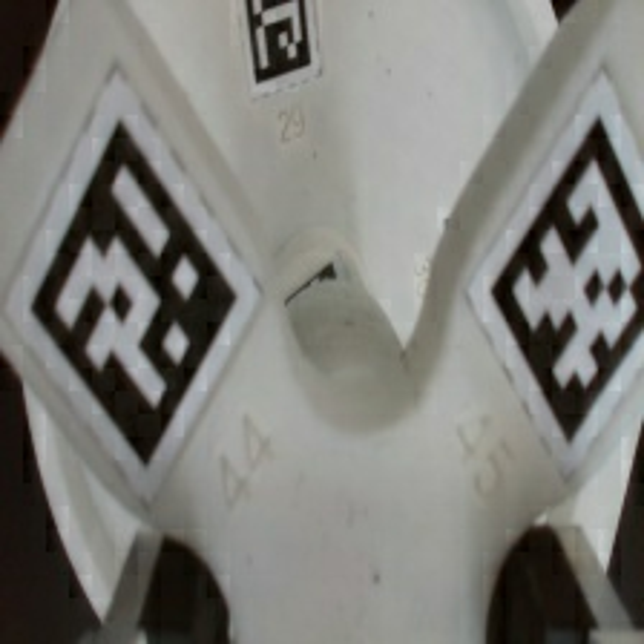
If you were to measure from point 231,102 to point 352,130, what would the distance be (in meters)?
0.04

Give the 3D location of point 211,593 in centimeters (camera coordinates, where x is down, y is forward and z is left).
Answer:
(2.3, 6.8, 1.7)

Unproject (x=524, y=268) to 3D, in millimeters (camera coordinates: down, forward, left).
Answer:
(-4, 61, -27)

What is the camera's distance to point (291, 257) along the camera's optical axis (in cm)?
16.5

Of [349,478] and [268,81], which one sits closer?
[349,478]

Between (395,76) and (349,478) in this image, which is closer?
(349,478)

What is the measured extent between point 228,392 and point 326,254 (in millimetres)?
101

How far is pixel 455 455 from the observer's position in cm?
6.7

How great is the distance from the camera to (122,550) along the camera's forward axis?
182 mm

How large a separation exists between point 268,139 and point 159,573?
0.380 feet

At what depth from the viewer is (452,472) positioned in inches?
2.67

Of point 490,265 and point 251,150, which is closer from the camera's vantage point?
point 490,265

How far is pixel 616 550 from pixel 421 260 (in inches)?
5.24

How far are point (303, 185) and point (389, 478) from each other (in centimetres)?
11.3

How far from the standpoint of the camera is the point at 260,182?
0.17 m

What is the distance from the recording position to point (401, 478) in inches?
2.67

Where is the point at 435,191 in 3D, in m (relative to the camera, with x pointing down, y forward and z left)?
(-0.028, 0.179, -0.043)

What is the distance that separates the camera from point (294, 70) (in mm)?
165

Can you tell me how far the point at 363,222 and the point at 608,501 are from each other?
0.12 meters

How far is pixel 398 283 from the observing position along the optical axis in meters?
0.18

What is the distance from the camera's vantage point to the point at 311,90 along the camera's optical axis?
0.547ft
